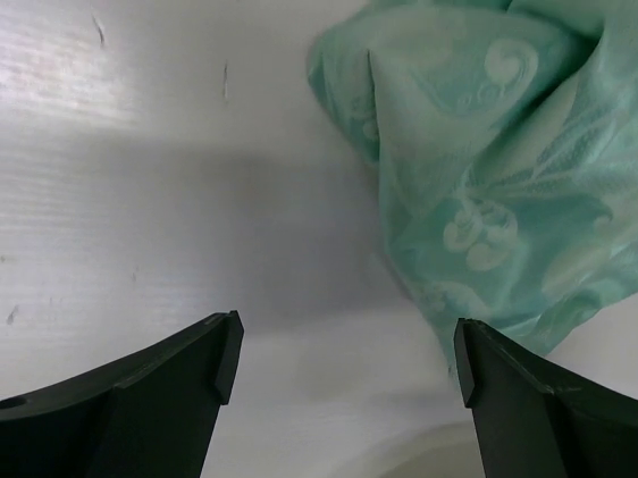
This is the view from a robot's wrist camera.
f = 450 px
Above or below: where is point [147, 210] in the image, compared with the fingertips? above
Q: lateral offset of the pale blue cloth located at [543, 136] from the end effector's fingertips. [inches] right by 2.9 in
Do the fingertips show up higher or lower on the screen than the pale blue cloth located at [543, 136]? lower
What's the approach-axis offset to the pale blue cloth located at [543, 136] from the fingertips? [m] 0.064 m
